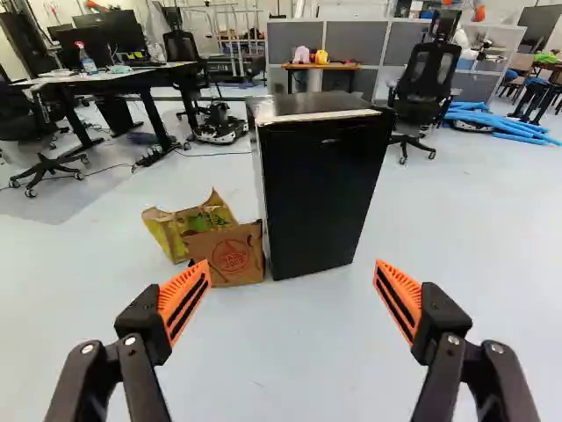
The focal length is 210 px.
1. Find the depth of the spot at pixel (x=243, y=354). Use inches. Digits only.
33.3
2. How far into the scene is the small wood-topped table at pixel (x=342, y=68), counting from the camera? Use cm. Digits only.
256.8
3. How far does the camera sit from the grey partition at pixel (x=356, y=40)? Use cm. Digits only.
273.8
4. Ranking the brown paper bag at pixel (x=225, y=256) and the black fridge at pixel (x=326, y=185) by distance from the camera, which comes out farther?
brown paper bag
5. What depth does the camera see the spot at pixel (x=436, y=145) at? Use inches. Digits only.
94.9
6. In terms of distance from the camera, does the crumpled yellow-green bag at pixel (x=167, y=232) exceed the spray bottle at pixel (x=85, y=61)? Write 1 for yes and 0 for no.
0
